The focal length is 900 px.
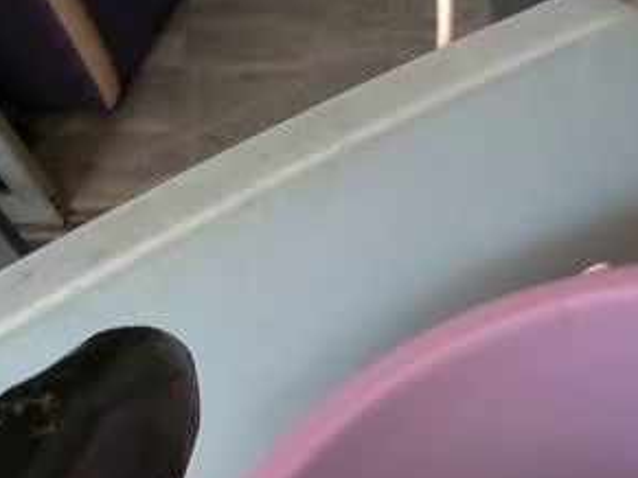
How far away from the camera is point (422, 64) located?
31.8 cm

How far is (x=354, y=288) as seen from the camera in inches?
12.81

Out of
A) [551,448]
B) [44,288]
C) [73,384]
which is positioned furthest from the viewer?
[551,448]

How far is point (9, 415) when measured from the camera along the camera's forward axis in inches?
3.01

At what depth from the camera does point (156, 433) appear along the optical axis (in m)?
0.090

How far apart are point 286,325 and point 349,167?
0.204 ft

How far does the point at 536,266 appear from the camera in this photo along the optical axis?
35.2 cm

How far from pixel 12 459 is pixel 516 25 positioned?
0.926ft

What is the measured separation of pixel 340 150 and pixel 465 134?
46mm

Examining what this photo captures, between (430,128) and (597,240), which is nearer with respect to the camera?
(430,128)

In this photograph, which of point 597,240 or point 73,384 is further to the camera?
point 597,240

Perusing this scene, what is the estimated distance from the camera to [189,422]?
104 mm

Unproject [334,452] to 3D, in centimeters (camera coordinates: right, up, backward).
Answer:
(0.5, -7.3, -30.0)

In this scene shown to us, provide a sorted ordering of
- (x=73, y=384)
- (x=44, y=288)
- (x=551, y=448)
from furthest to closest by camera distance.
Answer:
(x=551, y=448) → (x=44, y=288) → (x=73, y=384)

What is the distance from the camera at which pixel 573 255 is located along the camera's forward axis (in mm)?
357

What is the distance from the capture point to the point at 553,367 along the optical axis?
0.308 meters

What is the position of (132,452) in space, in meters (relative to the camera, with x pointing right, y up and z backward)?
(-0.017, -0.020, -0.082)

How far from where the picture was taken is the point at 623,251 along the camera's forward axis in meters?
0.365

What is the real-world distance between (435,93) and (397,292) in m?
0.076

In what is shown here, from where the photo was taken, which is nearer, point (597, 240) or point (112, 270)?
point (112, 270)

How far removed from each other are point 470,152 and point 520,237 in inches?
1.85

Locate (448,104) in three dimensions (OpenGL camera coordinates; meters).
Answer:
(0.044, 0.046, -0.306)

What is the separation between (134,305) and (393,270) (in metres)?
0.093
